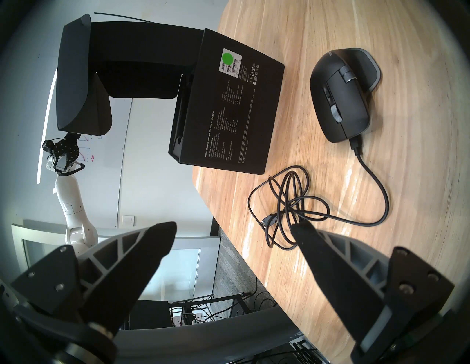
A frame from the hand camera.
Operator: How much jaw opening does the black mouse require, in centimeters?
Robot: 6.7 cm
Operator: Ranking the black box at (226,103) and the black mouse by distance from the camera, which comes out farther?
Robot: the black box
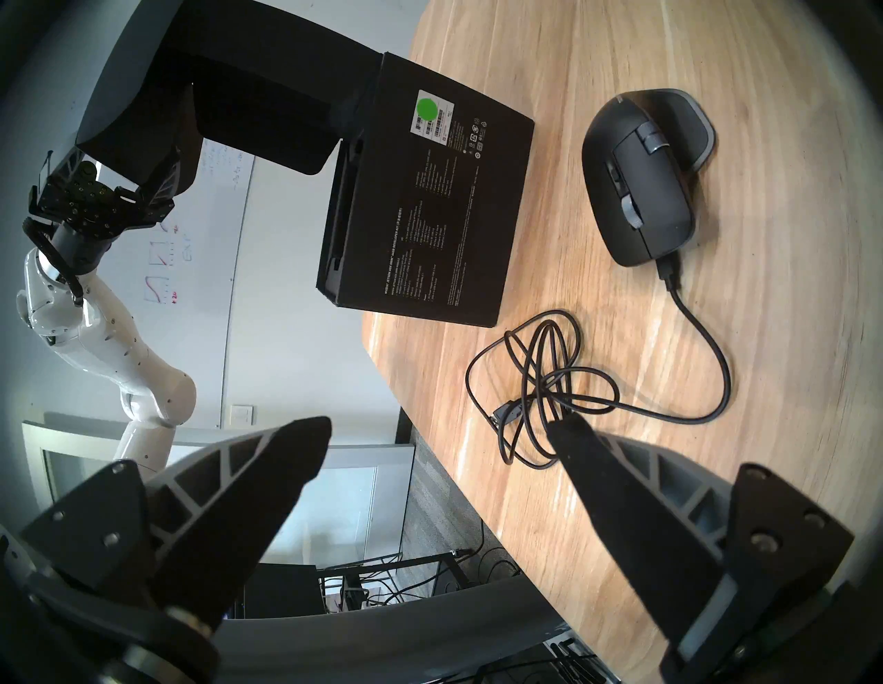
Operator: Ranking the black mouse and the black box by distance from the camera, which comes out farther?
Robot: the black box
